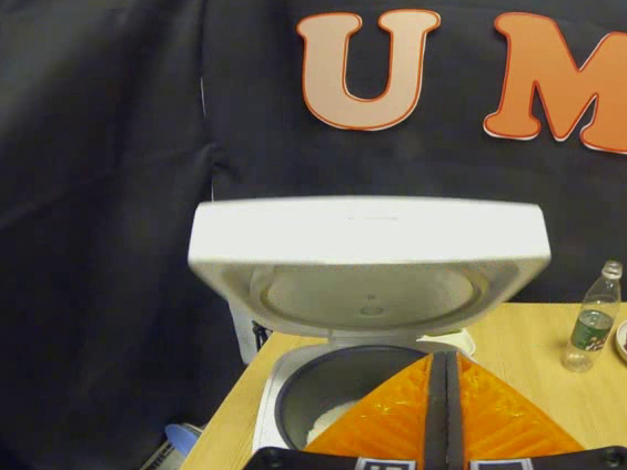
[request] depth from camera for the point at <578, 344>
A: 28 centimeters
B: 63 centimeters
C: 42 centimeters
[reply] C: 42 centimeters
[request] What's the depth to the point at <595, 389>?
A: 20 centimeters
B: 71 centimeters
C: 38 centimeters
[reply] C: 38 centimeters
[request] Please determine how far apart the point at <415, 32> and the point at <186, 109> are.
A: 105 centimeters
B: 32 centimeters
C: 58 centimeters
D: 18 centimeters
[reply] C: 58 centimeters
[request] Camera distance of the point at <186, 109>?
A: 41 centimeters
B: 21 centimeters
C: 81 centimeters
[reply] C: 81 centimeters
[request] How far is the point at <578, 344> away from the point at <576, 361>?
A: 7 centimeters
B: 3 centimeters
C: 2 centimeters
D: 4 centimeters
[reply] D: 4 centimeters
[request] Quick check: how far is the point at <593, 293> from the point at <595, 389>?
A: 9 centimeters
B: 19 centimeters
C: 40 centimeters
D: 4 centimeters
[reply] B: 19 centimeters
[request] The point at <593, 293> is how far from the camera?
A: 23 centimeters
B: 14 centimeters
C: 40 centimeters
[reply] C: 40 centimeters
